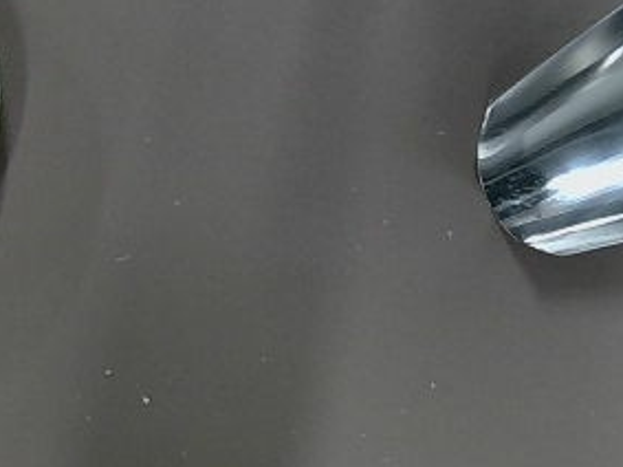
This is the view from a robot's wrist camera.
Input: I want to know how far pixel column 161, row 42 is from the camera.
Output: 44.3 centimetres
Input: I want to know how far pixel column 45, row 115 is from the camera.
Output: 44.2 centimetres
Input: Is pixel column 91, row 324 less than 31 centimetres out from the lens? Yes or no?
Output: No
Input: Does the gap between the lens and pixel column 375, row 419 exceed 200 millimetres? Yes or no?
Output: Yes
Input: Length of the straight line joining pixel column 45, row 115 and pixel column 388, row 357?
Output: 18.0 centimetres
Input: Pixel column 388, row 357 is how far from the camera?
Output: 41.4 centimetres
